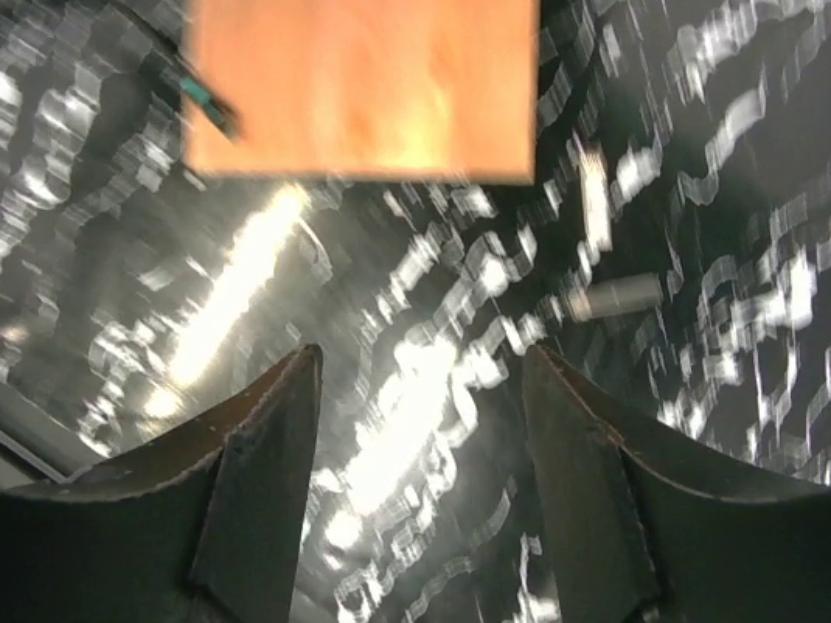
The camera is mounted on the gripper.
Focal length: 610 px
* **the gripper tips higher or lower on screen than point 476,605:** Higher.
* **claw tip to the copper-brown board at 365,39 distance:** 29.1cm.
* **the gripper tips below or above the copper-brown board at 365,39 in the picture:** Below.
